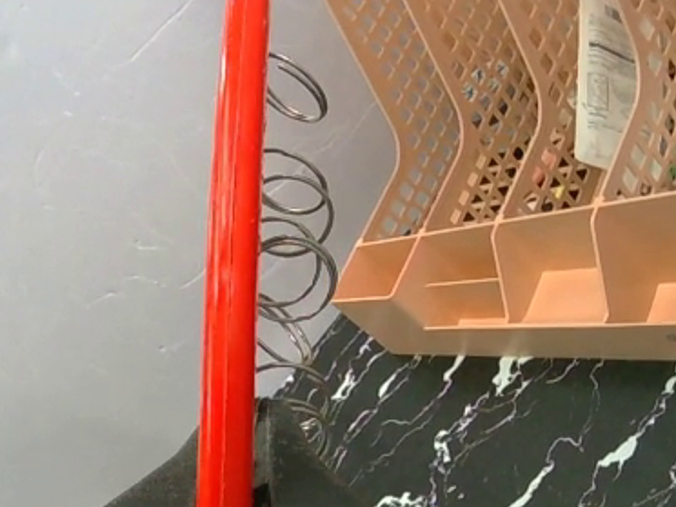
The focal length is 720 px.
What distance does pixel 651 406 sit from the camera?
46.0 centimetres

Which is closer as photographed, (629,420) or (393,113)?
(629,420)

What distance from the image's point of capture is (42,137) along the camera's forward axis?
0.65 meters

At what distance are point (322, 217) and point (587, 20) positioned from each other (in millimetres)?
316

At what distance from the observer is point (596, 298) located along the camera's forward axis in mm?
519

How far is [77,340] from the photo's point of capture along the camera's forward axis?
2.322 feet

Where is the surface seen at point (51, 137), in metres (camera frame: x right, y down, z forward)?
(-0.266, -0.107, 0.657)

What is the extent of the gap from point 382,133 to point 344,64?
0.278 feet

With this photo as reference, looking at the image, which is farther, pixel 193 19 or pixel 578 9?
pixel 193 19

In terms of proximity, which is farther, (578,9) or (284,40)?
(284,40)

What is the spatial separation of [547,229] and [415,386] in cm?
18.9

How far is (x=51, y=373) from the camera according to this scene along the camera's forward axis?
0.70 meters

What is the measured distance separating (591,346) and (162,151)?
0.43 m

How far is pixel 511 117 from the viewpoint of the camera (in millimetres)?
702

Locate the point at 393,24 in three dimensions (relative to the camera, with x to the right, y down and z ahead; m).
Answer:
(0.051, -0.215, 0.707)

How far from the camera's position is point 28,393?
2.292ft

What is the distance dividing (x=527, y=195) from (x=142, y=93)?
36.7 centimetres

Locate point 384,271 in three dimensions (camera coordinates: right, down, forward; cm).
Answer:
(4.1, 1.8, 65.2)

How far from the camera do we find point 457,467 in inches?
21.08

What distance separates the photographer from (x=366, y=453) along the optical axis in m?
0.61

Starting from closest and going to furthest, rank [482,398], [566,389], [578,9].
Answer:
[566,389] → [482,398] → [578,9]

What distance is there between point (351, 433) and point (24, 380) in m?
0.34

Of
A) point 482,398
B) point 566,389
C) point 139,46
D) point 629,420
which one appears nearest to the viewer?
point 629,420
